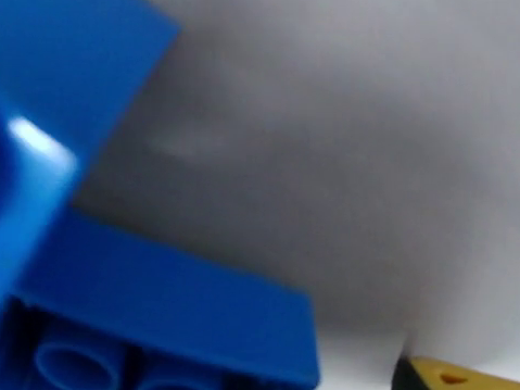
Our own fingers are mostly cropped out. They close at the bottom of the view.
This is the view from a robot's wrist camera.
how far left-right is the blue brick at pixel (132,339) relative to the hand
left by 1.7cm
The blue brick at pixel (132,339): does the gripper go up or down in its camera picture to point straight at it?
A: down
B: up
B: up
